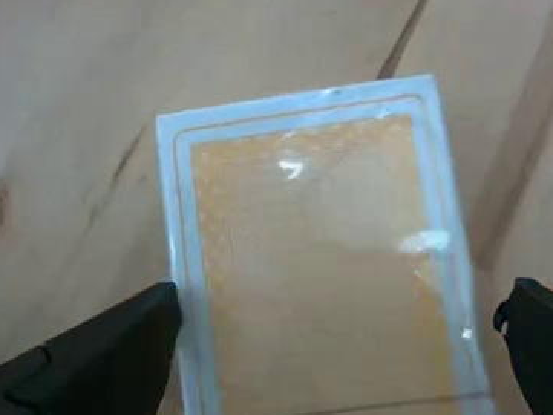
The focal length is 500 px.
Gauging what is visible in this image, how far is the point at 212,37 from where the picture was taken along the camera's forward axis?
139 mm

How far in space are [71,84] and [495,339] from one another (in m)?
0.13

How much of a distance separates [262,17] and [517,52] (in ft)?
0.23

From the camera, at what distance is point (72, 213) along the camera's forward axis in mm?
135

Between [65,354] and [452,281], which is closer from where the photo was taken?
[65,354]

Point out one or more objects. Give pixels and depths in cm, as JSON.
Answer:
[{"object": "small card pack", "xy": [325, 279], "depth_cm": 10.9}]

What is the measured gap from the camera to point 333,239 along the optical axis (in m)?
0.11

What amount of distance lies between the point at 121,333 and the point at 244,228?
40 millimetres

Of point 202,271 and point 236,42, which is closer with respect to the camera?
point 202,271

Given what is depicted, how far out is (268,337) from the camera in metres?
0.11

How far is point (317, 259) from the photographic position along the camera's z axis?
4.34 inches

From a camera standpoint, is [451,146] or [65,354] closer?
[65,354]

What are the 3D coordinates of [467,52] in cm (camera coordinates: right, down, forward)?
(5.1, -4.1, 13.1)

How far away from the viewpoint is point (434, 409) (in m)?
0.10

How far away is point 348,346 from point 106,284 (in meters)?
0.07

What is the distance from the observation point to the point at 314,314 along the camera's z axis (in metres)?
0.11

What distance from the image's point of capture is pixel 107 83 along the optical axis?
0.14 metres

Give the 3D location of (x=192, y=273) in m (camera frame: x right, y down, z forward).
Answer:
(-0.019, 0.015, 0.112)
